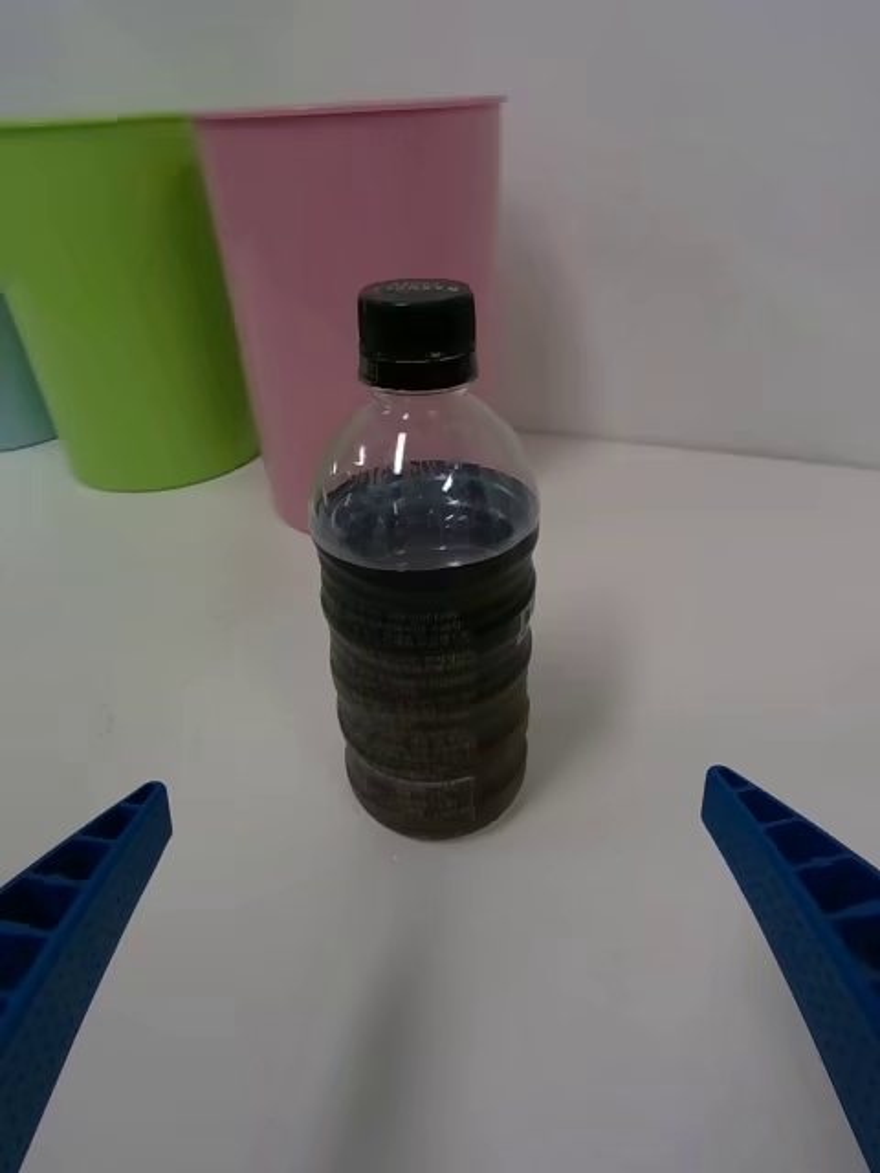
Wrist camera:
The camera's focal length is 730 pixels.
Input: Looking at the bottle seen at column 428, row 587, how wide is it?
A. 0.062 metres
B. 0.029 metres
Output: A. 0.062 metres
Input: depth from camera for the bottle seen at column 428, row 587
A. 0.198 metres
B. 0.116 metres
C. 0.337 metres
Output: A. 0.198 metres
